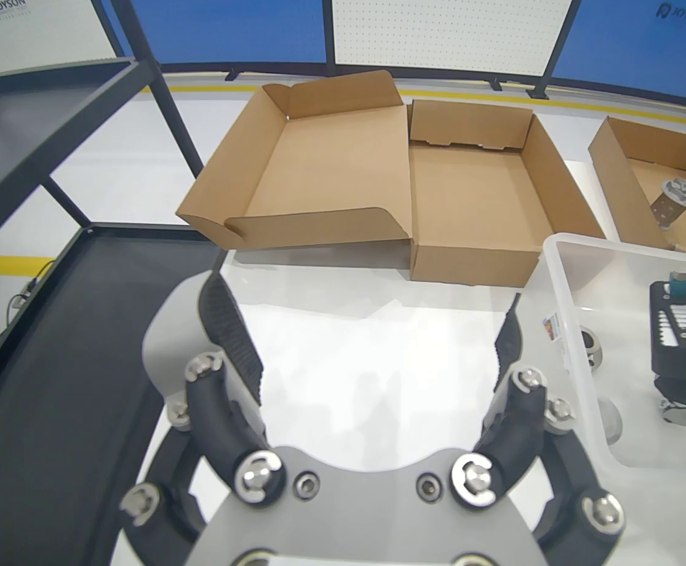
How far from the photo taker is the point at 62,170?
4.518 ft

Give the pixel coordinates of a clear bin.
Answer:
(563, 299)

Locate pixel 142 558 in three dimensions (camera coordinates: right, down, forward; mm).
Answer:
(-45, 61, 61)

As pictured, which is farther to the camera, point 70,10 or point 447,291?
point 70,10

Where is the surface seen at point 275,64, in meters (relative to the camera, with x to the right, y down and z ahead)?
(-0.431, -1.395, 1.835)

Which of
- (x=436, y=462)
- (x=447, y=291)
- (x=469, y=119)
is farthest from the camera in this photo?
(x=469, y=119)

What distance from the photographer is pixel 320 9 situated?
1600 millimetres

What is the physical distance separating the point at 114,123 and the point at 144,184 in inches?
27.40

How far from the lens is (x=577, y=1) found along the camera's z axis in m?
1.349

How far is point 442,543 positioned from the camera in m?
0.052

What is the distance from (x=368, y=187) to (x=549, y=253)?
8.30 inches

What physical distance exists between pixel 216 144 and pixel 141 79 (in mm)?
1233

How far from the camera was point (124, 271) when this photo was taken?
1.995 ft

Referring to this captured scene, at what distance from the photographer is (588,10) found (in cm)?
137.1

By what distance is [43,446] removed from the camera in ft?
1.366

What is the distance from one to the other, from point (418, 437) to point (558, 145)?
189.2cm

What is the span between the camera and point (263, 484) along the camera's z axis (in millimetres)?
61

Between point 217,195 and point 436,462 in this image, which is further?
point 217,195
